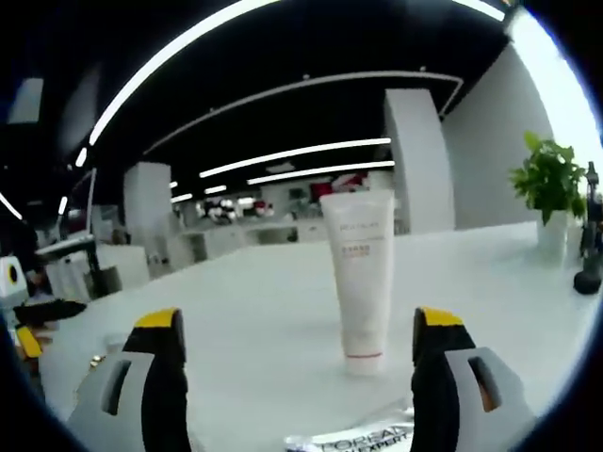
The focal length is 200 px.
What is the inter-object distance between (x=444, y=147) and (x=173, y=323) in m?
3.052

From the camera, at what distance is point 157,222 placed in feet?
11.618

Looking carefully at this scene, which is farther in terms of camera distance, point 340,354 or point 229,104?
point 229,104

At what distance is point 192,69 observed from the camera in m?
1.665

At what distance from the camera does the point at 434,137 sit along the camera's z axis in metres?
2.089

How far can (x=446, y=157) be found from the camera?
2071 mm

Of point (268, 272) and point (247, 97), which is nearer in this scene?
point (268, 272)

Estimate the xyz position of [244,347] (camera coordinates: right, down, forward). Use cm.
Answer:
(-7.7, 17.2, 23.5)

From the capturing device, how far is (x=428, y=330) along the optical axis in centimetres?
7.0

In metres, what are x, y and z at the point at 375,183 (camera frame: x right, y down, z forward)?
(1.759, -0.985, 4.366)

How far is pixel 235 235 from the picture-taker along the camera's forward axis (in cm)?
272.6

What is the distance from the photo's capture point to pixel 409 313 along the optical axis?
26.5 centimetres

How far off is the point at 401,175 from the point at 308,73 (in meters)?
1.856

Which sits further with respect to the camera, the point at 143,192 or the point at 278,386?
the point at 143,192

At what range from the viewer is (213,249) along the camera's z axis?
9.242 feet

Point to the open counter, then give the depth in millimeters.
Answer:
[255,320], 314 millimeters

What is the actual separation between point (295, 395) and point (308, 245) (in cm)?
84.5

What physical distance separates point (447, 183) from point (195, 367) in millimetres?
2952
